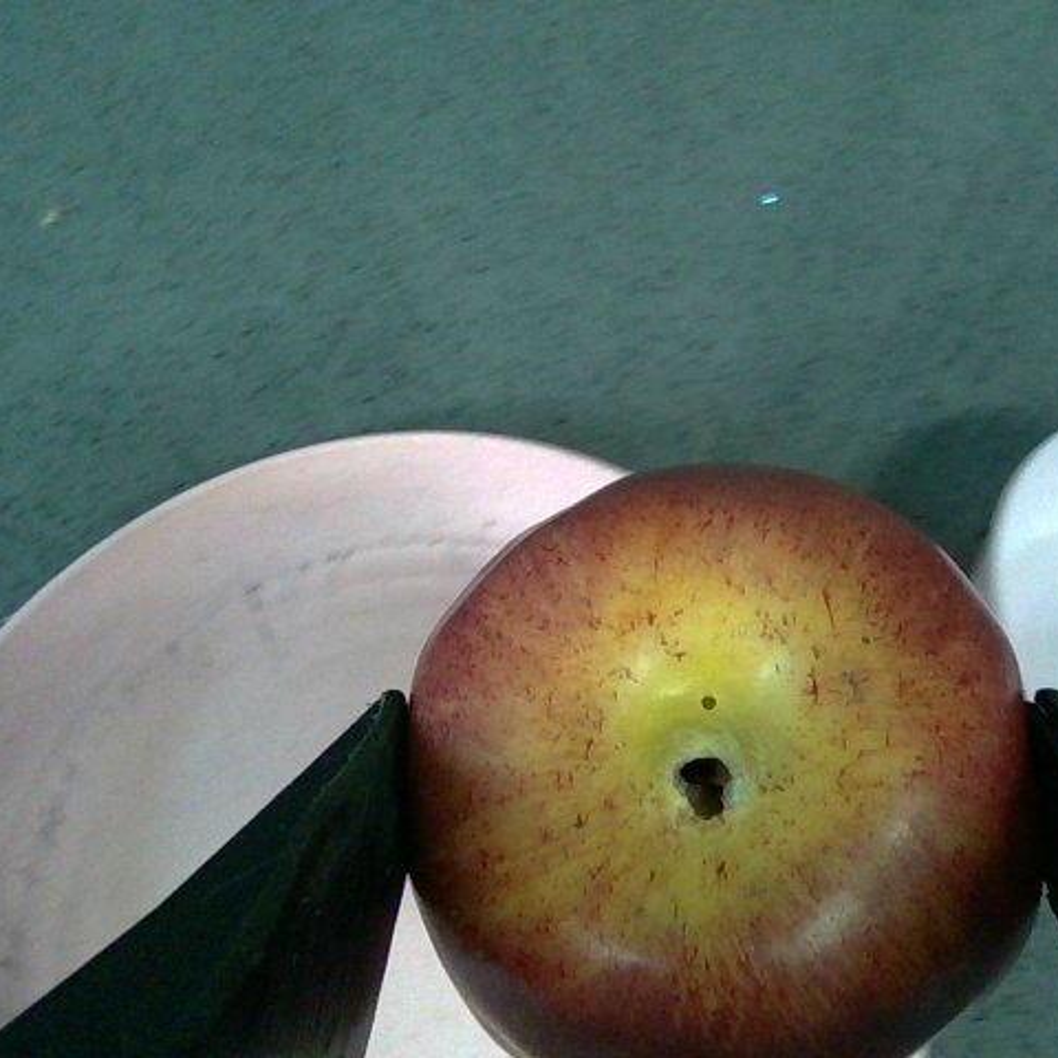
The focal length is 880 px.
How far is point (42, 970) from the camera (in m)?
0.188
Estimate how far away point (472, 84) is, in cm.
32.8
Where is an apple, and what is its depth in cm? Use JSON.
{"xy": [721, 794], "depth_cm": 8.3}
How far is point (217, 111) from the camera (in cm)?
31.2
